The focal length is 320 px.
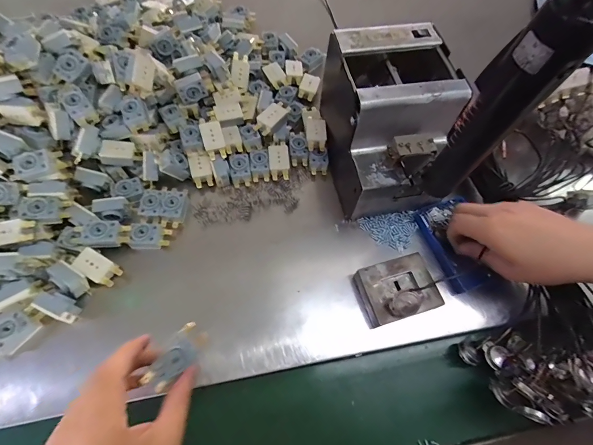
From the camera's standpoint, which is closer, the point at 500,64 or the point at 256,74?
the point at 500,64

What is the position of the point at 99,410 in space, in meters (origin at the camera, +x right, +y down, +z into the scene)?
(-0.126, 0.120, 0.202)

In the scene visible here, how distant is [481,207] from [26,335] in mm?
507

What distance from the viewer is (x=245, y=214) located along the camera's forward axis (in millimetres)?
407

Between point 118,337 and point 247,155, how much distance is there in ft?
0.898

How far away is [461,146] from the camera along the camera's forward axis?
0.912ft

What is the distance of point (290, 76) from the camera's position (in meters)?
0.512

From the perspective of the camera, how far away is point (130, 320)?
37.5cm

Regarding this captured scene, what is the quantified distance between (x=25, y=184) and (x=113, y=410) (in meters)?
0.310

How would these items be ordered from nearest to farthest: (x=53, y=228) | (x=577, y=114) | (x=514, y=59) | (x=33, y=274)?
(x=514, y=59) < (x=33, y=274) < (x=53, y=228) < (x=577, y=114)

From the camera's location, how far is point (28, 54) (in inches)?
14.62

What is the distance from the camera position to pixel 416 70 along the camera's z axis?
0.372 meters

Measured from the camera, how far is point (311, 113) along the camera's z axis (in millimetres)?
472

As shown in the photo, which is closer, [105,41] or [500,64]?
[500,64]

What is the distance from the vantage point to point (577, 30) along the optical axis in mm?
168

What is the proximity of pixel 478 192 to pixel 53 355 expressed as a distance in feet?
1.773

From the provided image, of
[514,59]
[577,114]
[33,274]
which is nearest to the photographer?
[514,59]

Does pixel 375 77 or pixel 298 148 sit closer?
pixel 375 77

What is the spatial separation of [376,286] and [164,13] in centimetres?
53.2

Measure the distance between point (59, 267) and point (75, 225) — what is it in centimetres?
5.3

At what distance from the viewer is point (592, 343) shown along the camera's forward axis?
33.5 cm

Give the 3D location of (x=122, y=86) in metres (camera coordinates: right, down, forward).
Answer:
(-0.227, -0.177, 0.411)

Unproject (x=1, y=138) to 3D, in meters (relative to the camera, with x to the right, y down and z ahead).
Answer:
(-0.335, -0.096, 0.359)
